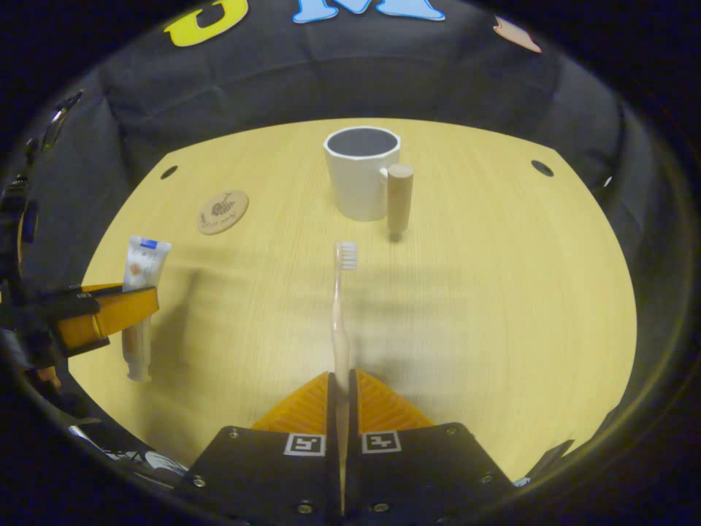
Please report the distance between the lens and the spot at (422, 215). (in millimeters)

Looks like 278 millimeters.

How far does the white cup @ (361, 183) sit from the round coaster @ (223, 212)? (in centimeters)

Around 22.3 centimeters, point to point.

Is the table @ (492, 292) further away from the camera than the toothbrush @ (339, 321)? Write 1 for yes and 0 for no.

1

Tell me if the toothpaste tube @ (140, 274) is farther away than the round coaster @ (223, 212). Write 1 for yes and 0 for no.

0

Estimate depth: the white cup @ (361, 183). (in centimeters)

That's 23.2 centimeters.

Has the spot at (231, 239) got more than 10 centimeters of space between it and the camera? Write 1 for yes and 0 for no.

1

